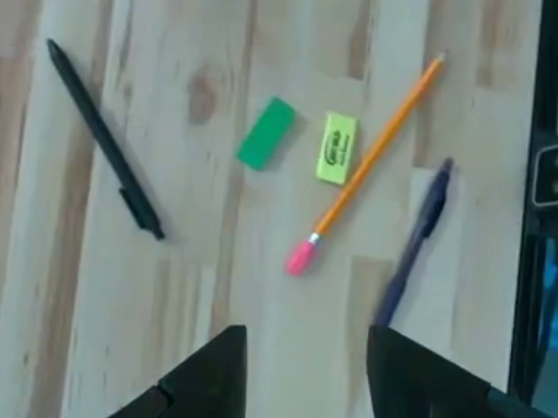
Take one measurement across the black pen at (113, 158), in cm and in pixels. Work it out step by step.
True span ~ 14.4 cm
Edge pixels: (48, 41), (157, 238)
Span in pixels = sqrt((157 - 48)**2 + (238 - 41)**2) = 225 px
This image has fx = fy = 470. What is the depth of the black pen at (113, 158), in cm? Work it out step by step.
Depth = focal length * true span / span in pixels = 470 * 14.4 / 225 = 30.1 cm
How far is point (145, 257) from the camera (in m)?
0.31
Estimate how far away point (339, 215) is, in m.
0.34
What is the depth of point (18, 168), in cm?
30.0
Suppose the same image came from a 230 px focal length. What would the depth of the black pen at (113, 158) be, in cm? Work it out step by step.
Depth = focal length * true span / span in pixels = 230 * 14.4 / 225 = 14.7 cm
